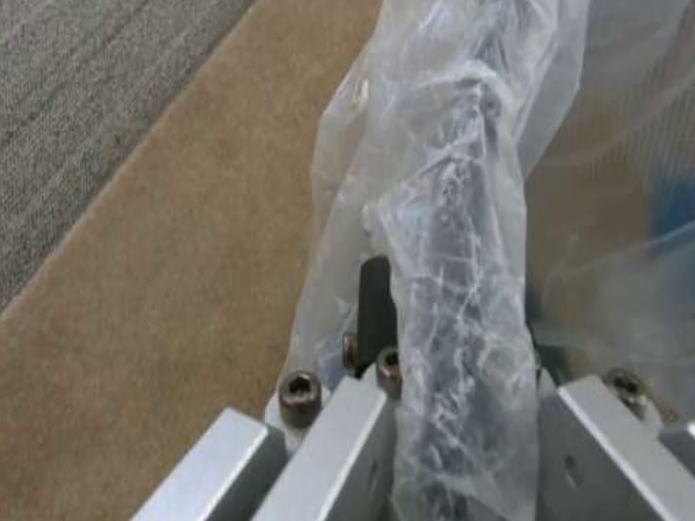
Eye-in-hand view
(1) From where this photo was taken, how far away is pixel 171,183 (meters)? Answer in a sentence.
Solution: The distance between the lens and pixel 171,183 is 0.542 m.
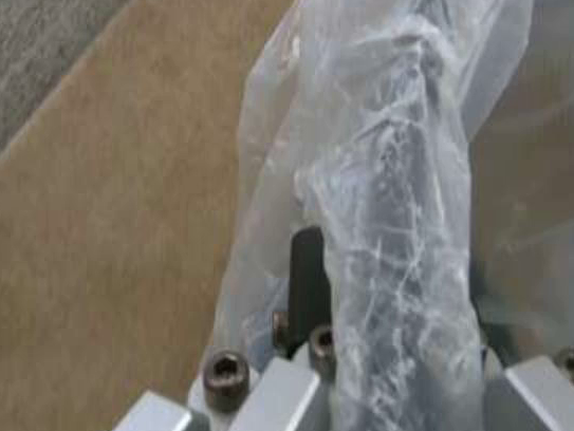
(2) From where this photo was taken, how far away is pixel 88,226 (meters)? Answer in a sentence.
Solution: The distance between the lens and pixel 88,226 is 0.508 m.
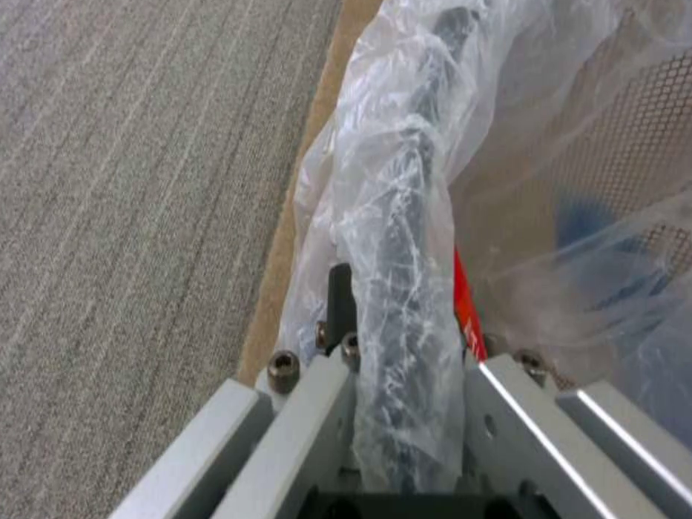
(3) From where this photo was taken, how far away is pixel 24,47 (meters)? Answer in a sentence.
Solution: The distance between the lens and pixel 24,47 is 0.610 m.
